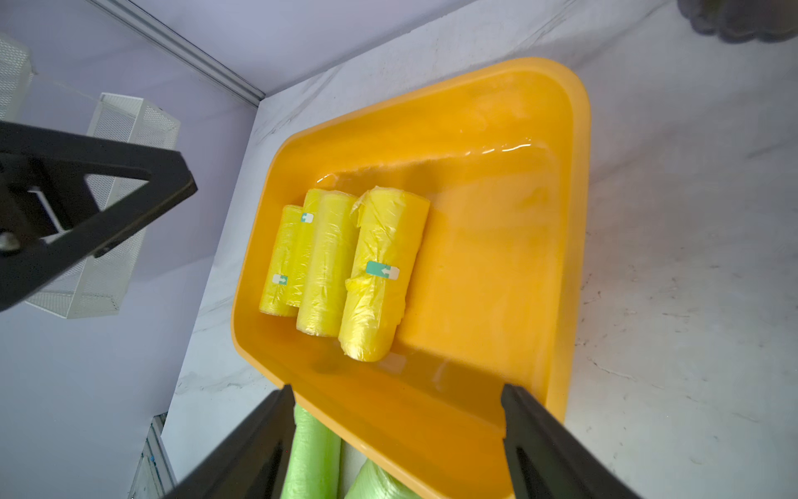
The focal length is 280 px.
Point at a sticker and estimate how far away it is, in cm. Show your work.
Pixel: (378, 269)
Opposite edges: (366, 266), (398, 275)
Size in pixels = sqrt((398 - 366)^2 + (275 - 266)^2) = 33 px
Real size ≈ 2.8 cm
Depth = focal length * real size / size in pixels = 280 * 2.8 / 33 = 23.8 cm
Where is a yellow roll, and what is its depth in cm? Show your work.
Pixel: (392, 212)
Opposite edges: (352, 268), (408, 282)
Size in pixels = sqrt((408 - 352)^2 + (282 - 268)^2) = 58 px
Real size ≈ 5.1 cm
Depth = focal length * real size / size in pixels = 280 * 5.1 / 58 = 24.6 cm
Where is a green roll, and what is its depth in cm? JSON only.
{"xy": [314, 463], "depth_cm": 25.0}
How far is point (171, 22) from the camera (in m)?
0.51
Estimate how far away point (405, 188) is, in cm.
30.6
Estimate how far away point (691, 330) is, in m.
0.15
